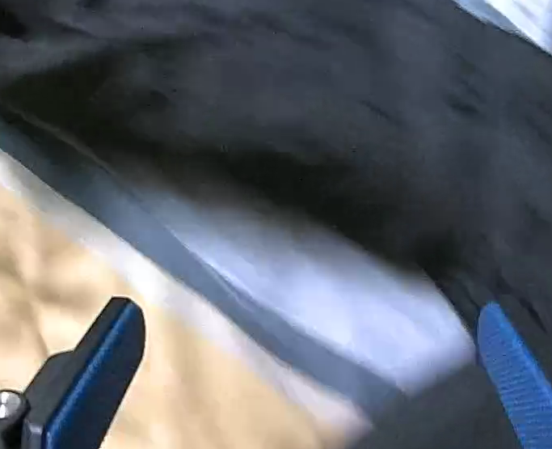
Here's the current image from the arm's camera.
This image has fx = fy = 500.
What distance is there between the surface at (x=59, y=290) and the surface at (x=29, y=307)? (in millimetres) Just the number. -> 15
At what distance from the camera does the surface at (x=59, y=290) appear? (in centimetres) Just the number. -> 19.6
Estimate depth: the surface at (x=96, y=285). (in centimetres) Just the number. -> 20.2
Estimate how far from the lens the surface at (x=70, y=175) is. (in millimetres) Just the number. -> 212
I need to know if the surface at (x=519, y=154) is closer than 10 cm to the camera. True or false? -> False
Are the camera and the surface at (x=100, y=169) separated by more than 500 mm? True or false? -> False
